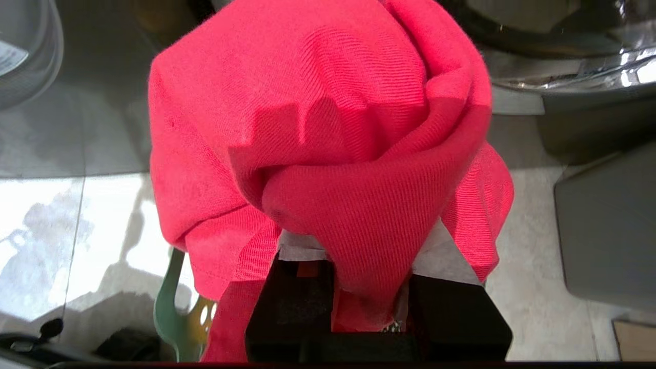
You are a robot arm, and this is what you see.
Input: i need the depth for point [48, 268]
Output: 63.0 cm.
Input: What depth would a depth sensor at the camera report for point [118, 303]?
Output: 61.7 cm.
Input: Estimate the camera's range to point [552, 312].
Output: 64.1 cm.
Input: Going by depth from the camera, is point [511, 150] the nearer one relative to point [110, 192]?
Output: Yes.
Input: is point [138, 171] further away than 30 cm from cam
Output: Yes.
